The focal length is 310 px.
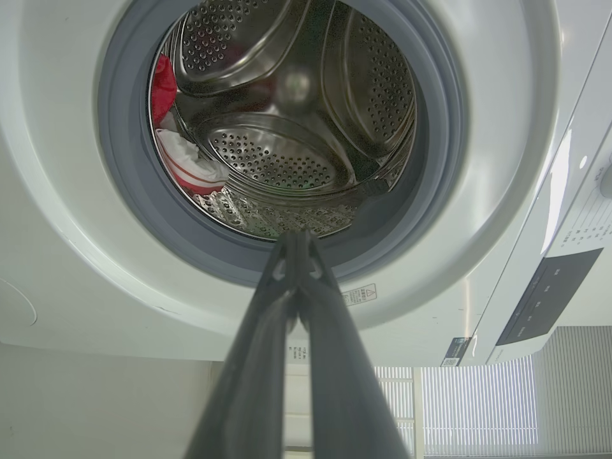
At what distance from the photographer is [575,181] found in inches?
11.55

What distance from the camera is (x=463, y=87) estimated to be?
26.4 cm

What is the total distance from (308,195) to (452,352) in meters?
0.475

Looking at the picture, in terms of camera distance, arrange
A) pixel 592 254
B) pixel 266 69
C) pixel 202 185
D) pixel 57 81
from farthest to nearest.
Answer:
pixel 266 69, pixel 202 185, pixel 592 254, pixel 57 81

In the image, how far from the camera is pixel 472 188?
12.33 inches

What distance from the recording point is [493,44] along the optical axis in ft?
0.799

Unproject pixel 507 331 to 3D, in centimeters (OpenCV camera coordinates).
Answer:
(26.6, 13.6, 41.6)

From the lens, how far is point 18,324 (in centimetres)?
44.3

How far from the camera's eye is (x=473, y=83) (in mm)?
262

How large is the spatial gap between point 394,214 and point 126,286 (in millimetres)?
335

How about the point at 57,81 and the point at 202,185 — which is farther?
the point at 202,185

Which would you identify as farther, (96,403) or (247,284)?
(96,403)

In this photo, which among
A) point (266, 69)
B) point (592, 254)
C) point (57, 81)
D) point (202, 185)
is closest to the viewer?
point (57, 81)

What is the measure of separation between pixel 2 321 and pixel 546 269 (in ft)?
2.406

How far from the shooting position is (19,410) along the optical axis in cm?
53.8

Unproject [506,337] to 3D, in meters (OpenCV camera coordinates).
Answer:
(0.269, 0.145, 0.422)

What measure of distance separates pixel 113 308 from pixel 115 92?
0.275 m

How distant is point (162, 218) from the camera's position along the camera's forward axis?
35.0 cm

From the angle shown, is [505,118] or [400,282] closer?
[505,118]

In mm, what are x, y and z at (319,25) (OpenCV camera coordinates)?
(24, -365, 549)

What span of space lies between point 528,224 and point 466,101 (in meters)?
0.145

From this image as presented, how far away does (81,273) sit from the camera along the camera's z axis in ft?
1.227

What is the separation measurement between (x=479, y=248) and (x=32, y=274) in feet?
1.740
